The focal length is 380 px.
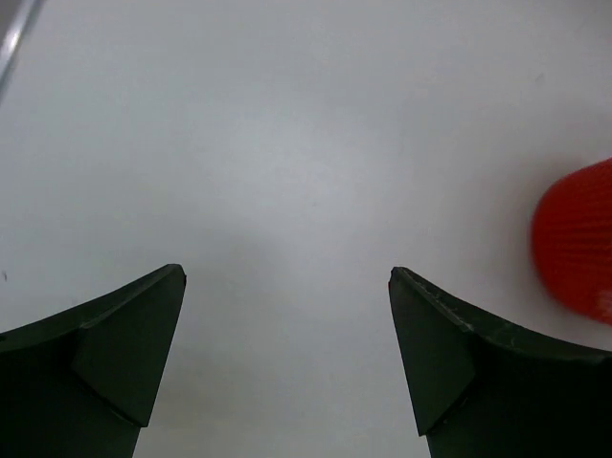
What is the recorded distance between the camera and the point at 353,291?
15.32 inches

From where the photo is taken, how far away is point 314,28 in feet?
1.283

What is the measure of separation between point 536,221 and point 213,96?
376mm

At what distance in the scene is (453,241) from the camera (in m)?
0.412

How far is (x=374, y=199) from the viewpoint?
0.397 m

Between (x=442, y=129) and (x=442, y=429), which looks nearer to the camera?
(x=442, y=429)

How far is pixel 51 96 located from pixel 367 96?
12.11 inches

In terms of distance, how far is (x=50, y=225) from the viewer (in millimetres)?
338

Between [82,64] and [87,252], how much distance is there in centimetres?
17.8

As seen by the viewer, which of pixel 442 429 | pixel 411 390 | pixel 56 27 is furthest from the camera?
pixel 56 27

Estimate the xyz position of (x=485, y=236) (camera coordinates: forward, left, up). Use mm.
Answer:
(420, -199, -9)

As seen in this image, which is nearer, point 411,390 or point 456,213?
point 411,390

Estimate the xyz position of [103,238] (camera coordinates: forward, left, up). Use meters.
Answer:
(0.346, 0.189, -0.009)

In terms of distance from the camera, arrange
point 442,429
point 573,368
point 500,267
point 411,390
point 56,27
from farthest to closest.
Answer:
point 500,267
point 56,27
point 411,390
point 442,429
point 573,368

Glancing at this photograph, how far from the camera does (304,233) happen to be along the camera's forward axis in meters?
0.382

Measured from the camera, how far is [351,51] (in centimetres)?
39.8

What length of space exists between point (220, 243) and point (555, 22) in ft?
1.526

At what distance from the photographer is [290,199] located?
380mm

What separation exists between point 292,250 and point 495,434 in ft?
1.025

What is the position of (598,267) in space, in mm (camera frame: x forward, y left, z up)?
(342, -265, -35)

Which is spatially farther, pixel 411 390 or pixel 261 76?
pixel 261 76

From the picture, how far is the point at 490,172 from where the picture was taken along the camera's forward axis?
1.393 feet
